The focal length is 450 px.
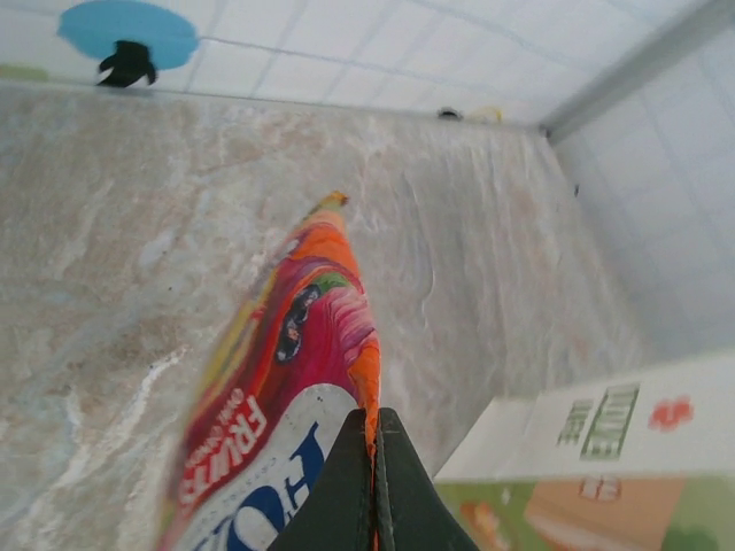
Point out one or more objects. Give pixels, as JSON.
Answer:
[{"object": "packet", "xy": [300, 367]}]

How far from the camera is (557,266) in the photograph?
566mm

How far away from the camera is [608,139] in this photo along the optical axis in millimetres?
690

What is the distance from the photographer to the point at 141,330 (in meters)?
0.273

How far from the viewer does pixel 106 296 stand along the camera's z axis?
0.269 metres

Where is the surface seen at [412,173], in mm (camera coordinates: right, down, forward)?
(49, -109, 475)

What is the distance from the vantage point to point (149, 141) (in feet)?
1.063

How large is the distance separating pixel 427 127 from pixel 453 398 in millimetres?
312

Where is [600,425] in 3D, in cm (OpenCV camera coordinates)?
(15.2, 9.6, 29.0)

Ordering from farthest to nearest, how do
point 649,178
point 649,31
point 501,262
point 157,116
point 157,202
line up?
point 649,178 > point 649,31 > point 501,262 > point 157,116 > point 157,202

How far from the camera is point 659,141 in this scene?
639mm

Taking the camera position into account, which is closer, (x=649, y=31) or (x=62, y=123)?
(x=62, y=123)

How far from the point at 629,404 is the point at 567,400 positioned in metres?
0.051

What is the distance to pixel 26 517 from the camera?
0.213 metres

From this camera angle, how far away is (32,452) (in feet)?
0.732

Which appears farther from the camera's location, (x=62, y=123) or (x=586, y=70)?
(x=586, y=70)

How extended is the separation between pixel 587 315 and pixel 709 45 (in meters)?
0.389

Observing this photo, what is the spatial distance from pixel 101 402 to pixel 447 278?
0.306 metres
